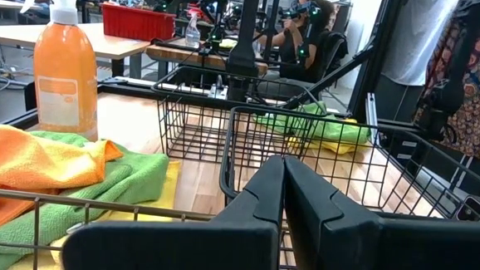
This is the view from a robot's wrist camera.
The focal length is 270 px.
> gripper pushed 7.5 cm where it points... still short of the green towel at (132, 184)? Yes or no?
yes
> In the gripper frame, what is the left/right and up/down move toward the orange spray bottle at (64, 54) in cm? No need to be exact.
left by 30 cm, up by 2 cm
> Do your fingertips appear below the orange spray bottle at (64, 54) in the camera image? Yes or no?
yes
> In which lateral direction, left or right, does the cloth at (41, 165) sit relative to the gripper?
left
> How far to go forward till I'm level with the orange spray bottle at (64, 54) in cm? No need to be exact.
roughly 31 cm
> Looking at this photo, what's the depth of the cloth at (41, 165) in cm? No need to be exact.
roughly 28 cm
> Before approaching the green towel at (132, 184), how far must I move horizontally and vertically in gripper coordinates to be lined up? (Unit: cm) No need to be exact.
left by 17 cm, down by 12 cm
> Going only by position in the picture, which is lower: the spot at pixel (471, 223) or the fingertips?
the spot at pixel (471, 223)
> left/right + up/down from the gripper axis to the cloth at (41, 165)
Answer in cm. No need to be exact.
left by 24 cm, down by 8 cm
